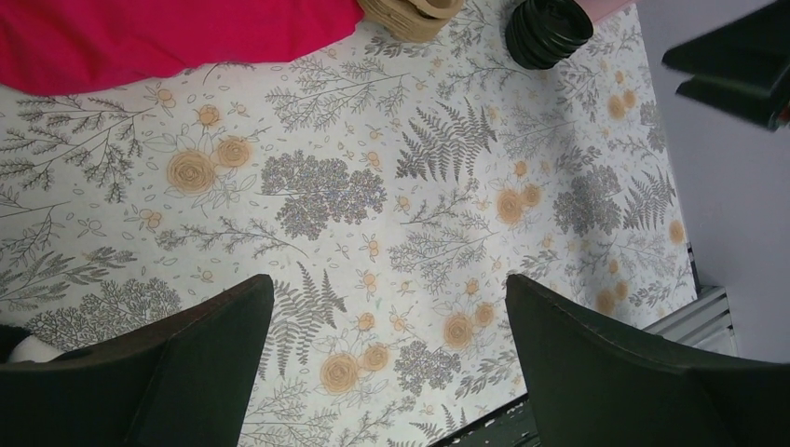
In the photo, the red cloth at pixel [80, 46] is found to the left of the gripper.
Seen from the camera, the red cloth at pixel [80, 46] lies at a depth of 0.299 m.
